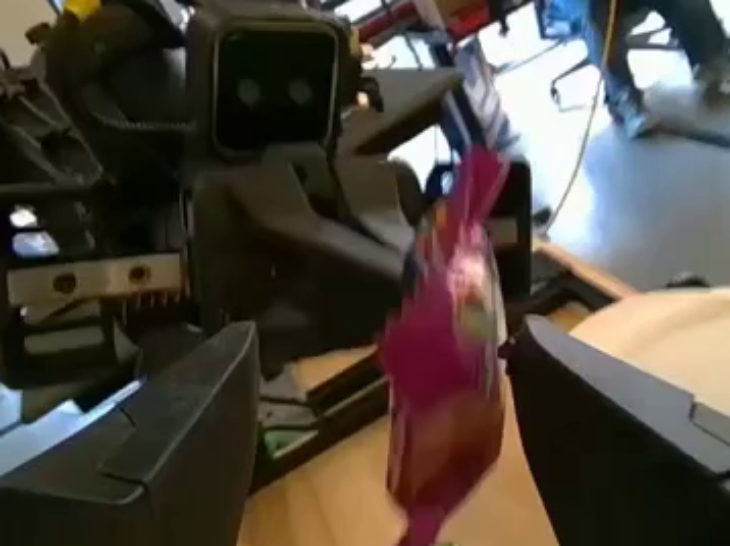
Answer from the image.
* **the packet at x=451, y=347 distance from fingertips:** 1.1 cm
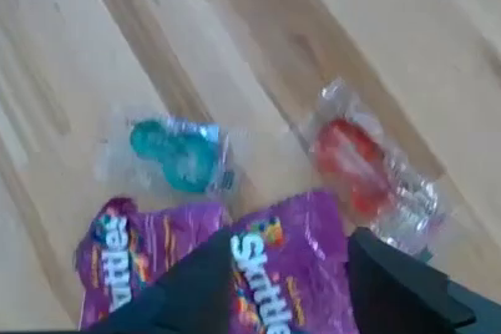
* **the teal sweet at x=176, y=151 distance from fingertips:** 9.8 cm
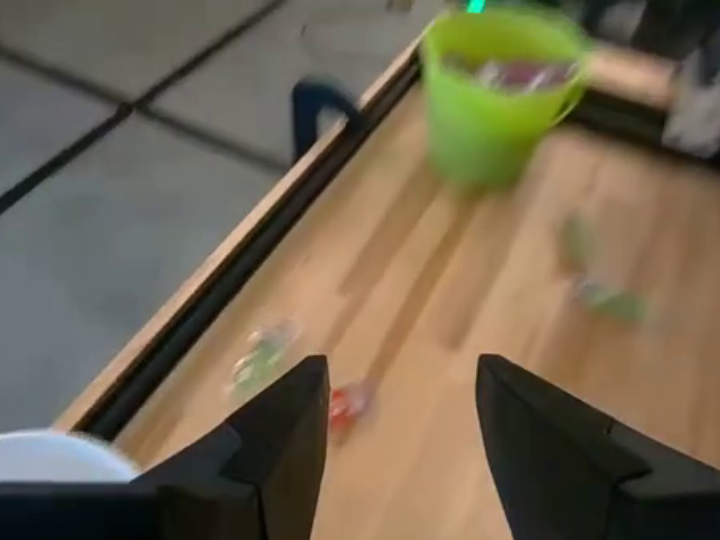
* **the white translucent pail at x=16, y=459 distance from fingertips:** 22.5 cm
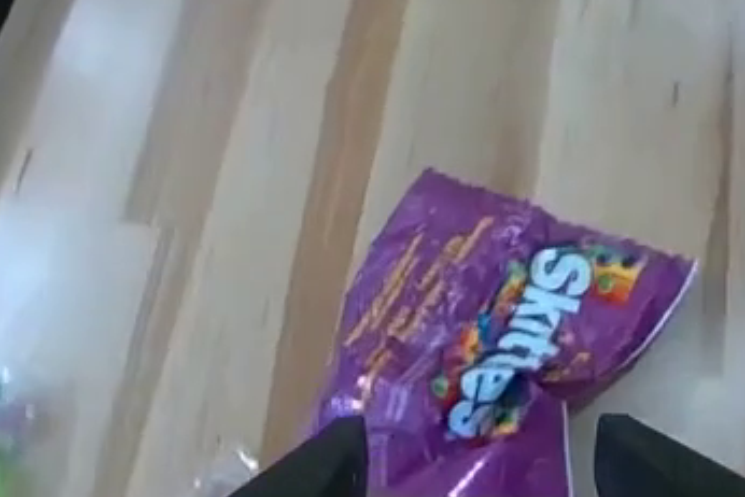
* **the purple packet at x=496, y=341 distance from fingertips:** 4.6 cm
